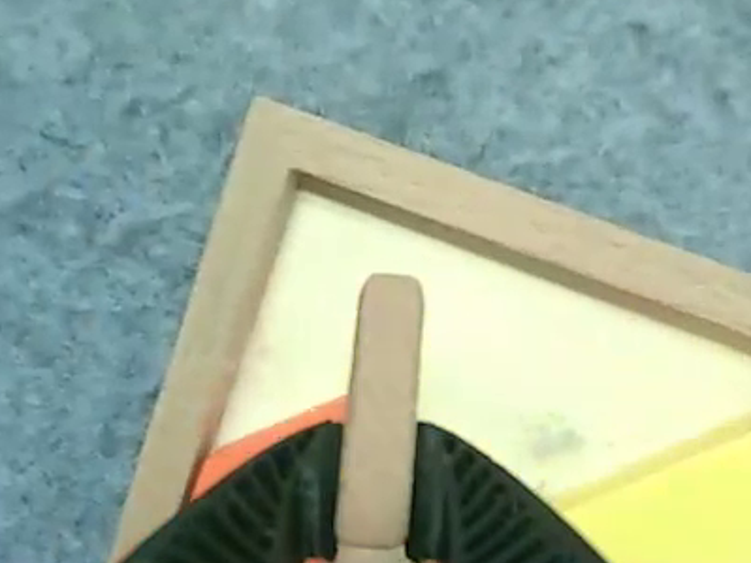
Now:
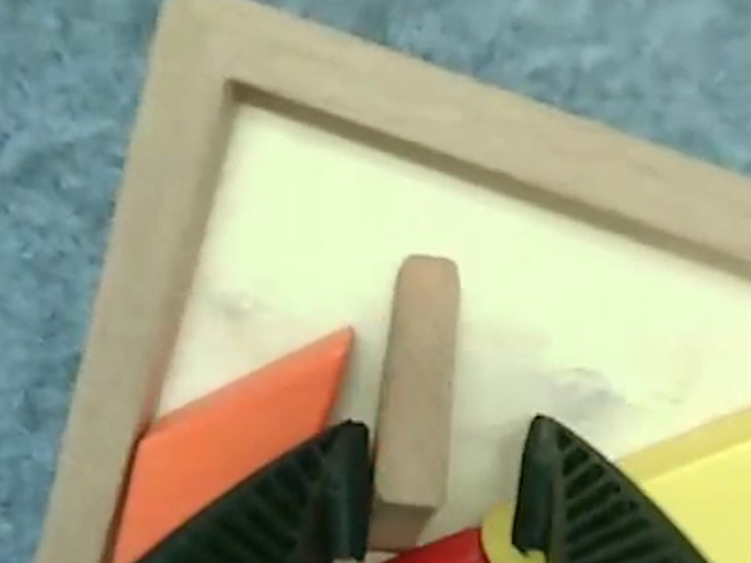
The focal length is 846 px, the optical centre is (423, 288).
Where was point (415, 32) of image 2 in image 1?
[425, 138]
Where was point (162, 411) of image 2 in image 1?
[220, 438]
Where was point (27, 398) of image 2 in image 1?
[105, 428]
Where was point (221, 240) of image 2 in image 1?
[271, 295]
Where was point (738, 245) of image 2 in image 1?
[676, 298]
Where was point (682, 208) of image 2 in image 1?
[630, 268]
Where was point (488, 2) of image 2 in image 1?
[480, 117]
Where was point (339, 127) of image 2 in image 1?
[365, 206]
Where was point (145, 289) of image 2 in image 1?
[210, 331]
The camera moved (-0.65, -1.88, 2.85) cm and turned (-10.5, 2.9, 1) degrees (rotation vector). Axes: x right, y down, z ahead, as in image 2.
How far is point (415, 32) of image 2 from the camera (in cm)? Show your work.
In image 1: (425, 138)
Lens distortion: small
Corrected for the turn = (425, 138) rotated by (10.5, -2.9, -1) degrees = (377, -29)
Parallax in y = -29 - 32 = -61 px
Pixels from centre = -29 - 288 = -317 px
Depth = (focal length · move down - pixels from centre · move ahead) / parallax = (846 · (-1.88) - (-317) · 2.85) / (-61) = (-1590.48 - (-903.45)) / (-61) = -687.03 / (-61) = 11.3 cm
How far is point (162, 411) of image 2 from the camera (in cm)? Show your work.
In image 1: (220, 438)
Lens distortion: small
Corrected for the turn = (220, 438) rotated by (10.5, -2.9, -1) degrees = (179, 286)
Parallax in y = 286 - 411 = -125 px
Pixels from centre = 286 - 288 = -2 px
Depth = (focal length · move down - pixels from centre · move ahead) / parallax = (846 · (-1.88) - (-2) · 2.85) / (-125) = (-1590.48 - (-5.7)) / (-125) = -1584.78 / (-125) = 12.7 cm
